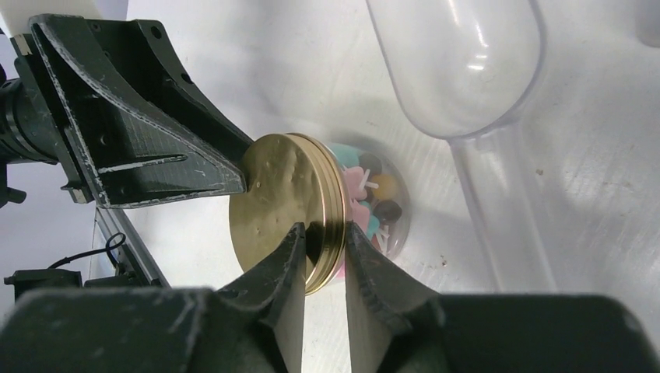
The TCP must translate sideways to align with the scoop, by 6.8 cm right.
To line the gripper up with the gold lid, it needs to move 1.5 cm left.
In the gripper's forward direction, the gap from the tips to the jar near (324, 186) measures 1.5 cm.
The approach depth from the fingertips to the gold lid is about 2.0 cm.
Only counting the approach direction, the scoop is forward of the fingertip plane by 8.1 cm.
